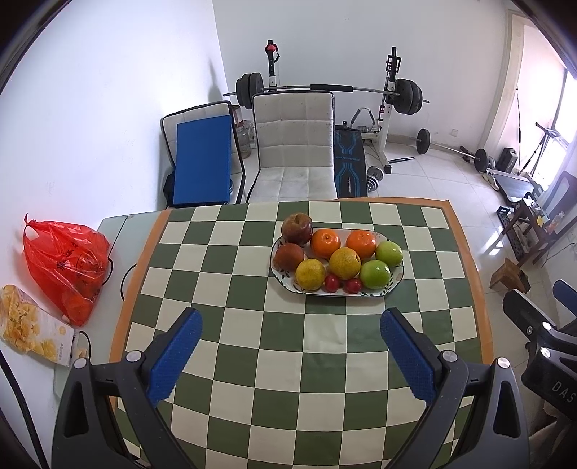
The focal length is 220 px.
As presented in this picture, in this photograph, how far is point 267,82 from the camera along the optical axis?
1573mm

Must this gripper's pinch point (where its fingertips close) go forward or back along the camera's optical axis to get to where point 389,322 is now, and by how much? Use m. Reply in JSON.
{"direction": "back", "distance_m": 0.029}

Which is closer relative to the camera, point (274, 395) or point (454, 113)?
point (274, 395)

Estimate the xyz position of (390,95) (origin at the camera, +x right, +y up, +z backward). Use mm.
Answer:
(837, 1253, -1402)

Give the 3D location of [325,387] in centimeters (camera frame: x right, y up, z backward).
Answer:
(6.2, -24.9, -32.8)

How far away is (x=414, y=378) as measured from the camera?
6.8cm

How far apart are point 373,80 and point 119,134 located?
204.6cm

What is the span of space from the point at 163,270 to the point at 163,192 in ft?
2.54

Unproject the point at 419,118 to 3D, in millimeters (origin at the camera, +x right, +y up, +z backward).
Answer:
(1408, 1373, -1814)

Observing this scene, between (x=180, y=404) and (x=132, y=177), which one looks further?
(x=132, y=177)

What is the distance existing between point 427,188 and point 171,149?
199.3 cm

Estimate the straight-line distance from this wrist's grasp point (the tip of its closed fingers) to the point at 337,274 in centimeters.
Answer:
29.1

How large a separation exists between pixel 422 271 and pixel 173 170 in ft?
4.25

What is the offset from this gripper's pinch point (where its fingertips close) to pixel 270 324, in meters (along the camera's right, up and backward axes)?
(-0.037, -0.116, -0.272)

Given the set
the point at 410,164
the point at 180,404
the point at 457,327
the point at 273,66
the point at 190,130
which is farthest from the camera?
the point at 410,164

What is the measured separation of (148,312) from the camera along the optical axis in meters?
0.42

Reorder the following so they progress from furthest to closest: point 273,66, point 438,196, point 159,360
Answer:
point 438,196 > point 273,66 > point 159,360

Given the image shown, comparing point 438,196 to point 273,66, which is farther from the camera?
point 438,196

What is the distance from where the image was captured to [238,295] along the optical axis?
44.1 centimetres

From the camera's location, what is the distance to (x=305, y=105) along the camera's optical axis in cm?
91.4

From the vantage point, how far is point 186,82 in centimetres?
106.1

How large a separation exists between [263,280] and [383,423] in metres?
0.38

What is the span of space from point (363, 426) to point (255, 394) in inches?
8.01

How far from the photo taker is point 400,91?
1323mm

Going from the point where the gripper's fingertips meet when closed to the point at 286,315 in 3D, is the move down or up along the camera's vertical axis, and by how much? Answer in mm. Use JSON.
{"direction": "down", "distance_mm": 100}

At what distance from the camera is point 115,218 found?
0.62m

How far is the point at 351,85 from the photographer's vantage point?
5.288 feet
